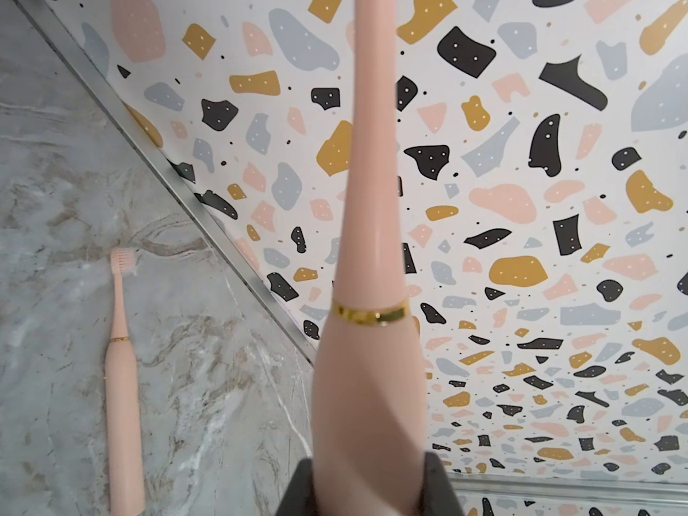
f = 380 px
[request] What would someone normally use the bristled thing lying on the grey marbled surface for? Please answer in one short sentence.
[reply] It is used for cleaning teeth.
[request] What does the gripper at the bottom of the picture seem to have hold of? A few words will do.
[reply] A pink electric toothbrush
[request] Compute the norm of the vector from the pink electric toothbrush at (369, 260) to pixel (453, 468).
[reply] 994 mm
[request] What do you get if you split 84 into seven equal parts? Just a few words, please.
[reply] Twelve in each part
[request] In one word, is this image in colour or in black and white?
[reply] Colour
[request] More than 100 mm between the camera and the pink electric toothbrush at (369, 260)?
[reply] no
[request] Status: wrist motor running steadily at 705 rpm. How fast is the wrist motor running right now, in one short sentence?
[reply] The wrist motor is running at 705 rpm.
